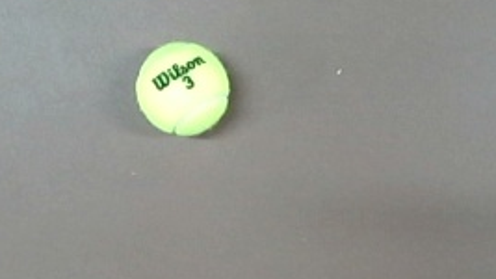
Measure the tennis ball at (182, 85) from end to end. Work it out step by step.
True size ~ 6.6 cm
Opposite edges: (182, 41), (182, 134)
Size in pixels = 134 - 41 = 93 px
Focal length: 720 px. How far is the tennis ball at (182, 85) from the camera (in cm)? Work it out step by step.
Depth = focal length * true size / size in pixels = 720 * 6.6 / 93 = 51.1 cm
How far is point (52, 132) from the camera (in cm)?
57.4
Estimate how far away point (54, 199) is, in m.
0.584
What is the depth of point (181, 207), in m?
0.589
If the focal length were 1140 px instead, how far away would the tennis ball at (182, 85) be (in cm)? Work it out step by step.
Depth = focal length * true size / size in pixels = 1140 * 6.6 / 93 = 80.9 cm
